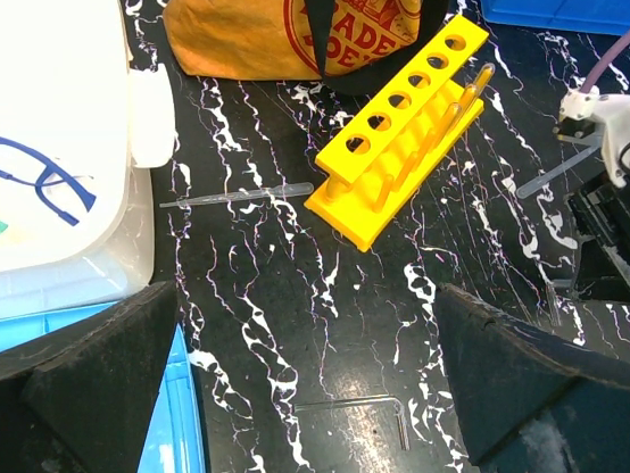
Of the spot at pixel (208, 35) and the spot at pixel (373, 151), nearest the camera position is the spot at pixel (373, 151).
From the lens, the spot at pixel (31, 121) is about 43.2 cm away.
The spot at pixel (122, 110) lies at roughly 27.4 cm from the camera.
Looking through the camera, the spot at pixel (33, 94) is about 40.4 cm away.
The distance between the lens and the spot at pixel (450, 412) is 39.4 cm.
